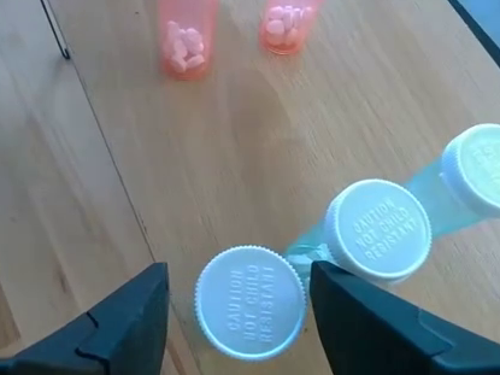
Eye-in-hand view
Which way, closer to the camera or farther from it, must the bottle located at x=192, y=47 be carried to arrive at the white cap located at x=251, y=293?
closer

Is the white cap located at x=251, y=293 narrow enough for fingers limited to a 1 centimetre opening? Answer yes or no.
no

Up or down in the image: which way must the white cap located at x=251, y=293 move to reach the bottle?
up

